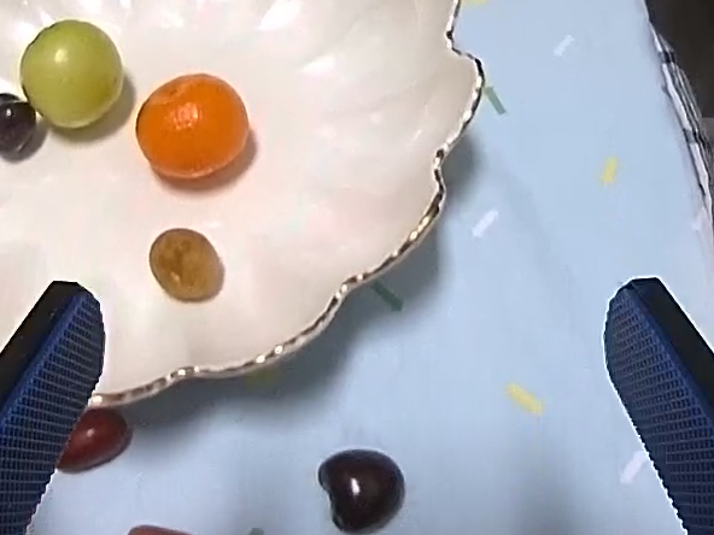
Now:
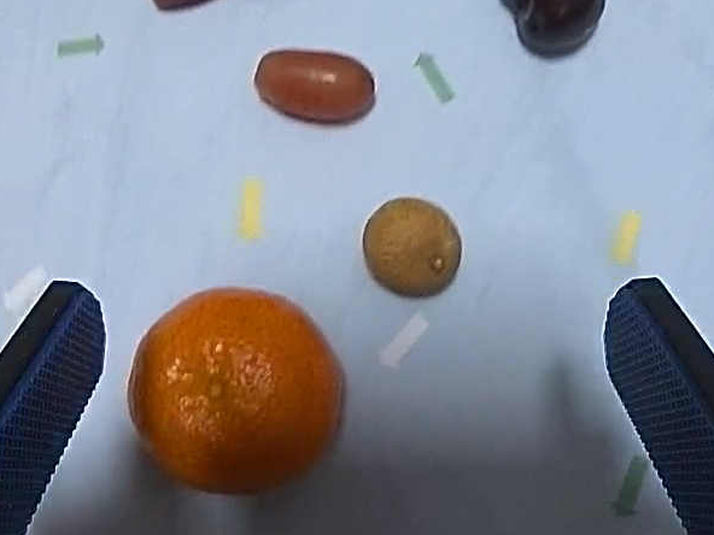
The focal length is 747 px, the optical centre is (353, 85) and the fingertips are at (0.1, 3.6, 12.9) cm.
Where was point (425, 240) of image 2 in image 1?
out of view
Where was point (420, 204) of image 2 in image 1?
out of view
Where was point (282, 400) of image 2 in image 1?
out of view
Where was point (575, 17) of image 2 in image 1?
[377, 509]
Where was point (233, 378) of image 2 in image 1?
out of view
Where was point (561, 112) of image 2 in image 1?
out of view
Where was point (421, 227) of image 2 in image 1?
out of view
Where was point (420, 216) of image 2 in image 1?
out of view
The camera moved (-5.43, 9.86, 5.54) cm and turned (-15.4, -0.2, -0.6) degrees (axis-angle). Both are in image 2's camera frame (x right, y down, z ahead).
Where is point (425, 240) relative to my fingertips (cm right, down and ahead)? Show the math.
In image 1: out of view, so can't triangulate
Depth by eye ≈ 16.6 cm
Right of the camera = (x - centre x) * depth / focal length = (425 - 353) * 16.6 / 747 = 1.6 cm
Down from the camera = (y - centre y) * depth / focal length = (240 - 85) * 16.6 / 747 = 3.4 cm
Offset = (right, down, depth) - fingertips = (1.6, 3.4, 16.6) - (0.1, 3.6, 12.9) = (1.5, -0.2, 3.7) cm
Between the fingers? no
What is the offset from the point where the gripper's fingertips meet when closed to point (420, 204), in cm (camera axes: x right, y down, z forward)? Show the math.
In image 1: out of view, so can't triangulate
Depth by eye ≈ 17.2 cm
Right of the camera = (x - centre x) * depth / focal length = (420 - 353) * 17.2 / 747 = 1.5 cm
Down from the camera = (y - centre y) * depth / focal length = (204 - 85) * 17.2 / 747 = 2.7 cm
Offset = (right, down, depth) - fingertips = (1.5, 2.7, 17.2) - (0.1, 3.6, 12.9) = (1.4, -0.9, 4.3) cm
Between the fingers? no
